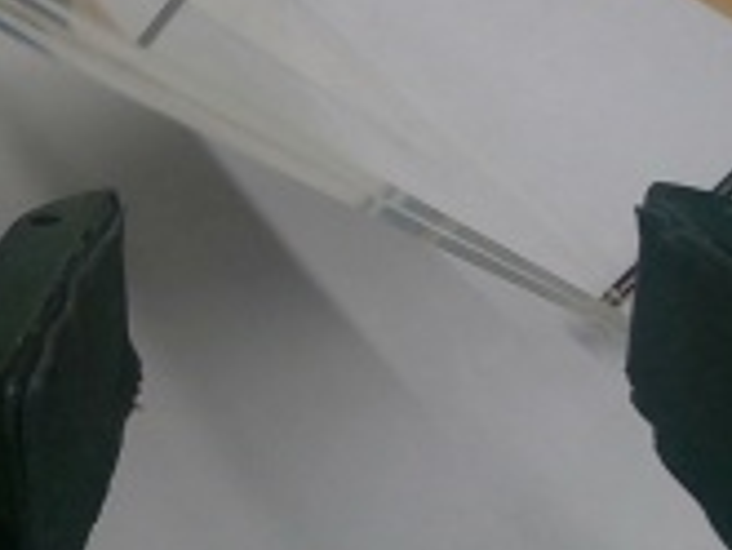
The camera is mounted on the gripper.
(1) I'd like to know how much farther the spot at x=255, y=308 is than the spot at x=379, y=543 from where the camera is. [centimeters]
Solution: 4.0 cm
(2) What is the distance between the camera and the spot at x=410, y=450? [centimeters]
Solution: 23.4 cm
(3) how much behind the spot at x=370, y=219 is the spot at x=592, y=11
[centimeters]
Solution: 10.0 cm
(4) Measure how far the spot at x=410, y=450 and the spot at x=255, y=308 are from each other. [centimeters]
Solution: 5.6 cm
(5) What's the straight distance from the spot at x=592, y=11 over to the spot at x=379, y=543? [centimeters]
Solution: 25.2 cm
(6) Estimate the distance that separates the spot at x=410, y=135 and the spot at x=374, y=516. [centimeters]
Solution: 13.9 cm
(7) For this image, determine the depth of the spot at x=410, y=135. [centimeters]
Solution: 31.7 cm
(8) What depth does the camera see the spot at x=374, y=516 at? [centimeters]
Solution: 22.1 cm
